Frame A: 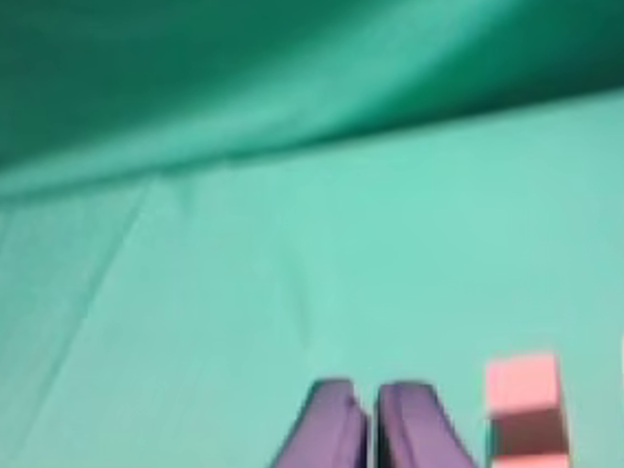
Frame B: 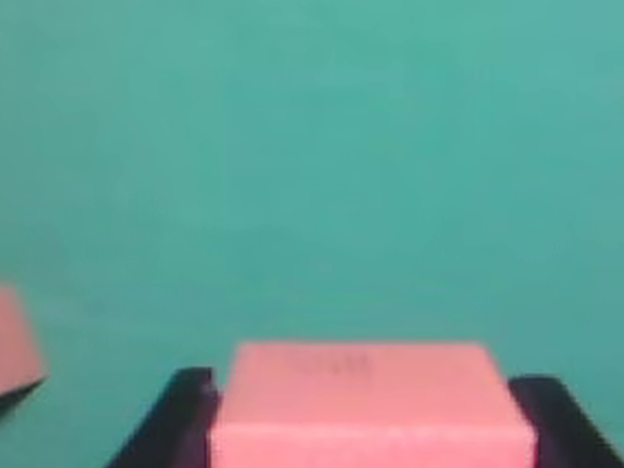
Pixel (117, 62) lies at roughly 314 mm from the camera.
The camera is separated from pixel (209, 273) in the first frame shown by 670 mm.
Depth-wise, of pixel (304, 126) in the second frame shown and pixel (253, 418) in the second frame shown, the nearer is pixel (253, 418) in the second frame shown.
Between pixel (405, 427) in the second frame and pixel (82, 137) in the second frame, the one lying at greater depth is pixel (82, 137) in the second frame.
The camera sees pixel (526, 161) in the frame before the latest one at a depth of 660 mm.
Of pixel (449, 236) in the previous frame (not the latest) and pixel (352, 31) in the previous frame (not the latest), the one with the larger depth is pixel (352, 31) in the previous frame (not the latest).
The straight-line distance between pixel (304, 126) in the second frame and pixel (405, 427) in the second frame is 206 mm.
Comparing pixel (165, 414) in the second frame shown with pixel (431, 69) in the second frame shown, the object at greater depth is pixel (431, 69) in the second frame shown.
